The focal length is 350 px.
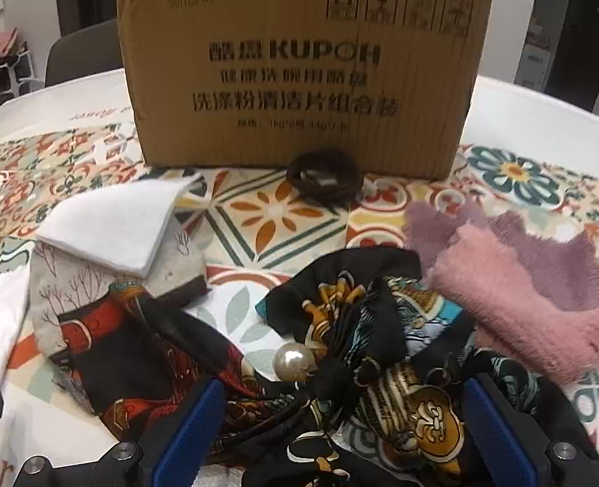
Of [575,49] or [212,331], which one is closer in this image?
[212,331]

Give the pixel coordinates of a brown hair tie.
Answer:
(323, 172)

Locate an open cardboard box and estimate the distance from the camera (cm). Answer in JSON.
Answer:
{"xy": [303, 76], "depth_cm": 19.9}

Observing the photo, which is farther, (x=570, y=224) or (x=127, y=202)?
(x=570, y=224)

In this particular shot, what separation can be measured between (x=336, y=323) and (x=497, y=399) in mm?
69

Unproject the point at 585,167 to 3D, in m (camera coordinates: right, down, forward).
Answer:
(0.309, -0.095, 0.288)

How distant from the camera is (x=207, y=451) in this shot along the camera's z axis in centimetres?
8.7

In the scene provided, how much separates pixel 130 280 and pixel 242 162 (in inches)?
4.89

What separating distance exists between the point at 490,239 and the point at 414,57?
0.114 meters

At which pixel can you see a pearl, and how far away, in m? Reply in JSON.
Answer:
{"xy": [292, 362], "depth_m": 0.129}

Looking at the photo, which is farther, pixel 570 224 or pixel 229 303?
pixel 570 224

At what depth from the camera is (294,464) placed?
0.270 ft

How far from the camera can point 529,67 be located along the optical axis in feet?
8.368

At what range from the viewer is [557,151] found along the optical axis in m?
0.308

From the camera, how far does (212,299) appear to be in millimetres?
169

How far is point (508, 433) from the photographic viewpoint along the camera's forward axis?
6.5 cm

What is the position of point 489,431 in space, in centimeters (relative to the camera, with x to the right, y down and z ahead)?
(5.0, 5.0, 7.4)

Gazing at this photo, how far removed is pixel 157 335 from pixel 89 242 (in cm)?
7.1

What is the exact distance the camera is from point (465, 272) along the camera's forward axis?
0.141 meters

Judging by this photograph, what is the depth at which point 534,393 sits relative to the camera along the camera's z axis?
9.1 cm
